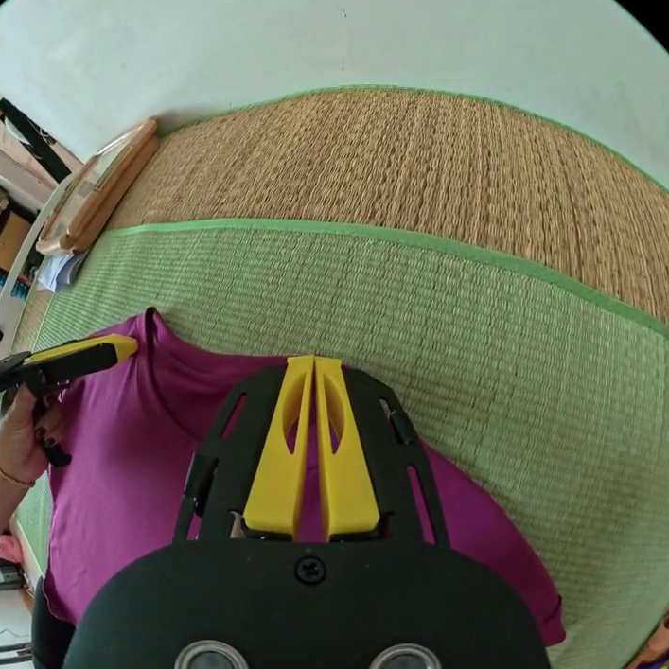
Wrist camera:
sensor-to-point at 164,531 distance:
162 mm
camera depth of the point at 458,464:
145 mm
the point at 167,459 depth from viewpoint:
184 mm
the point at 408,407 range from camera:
164 mm
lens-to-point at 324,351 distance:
188 mm
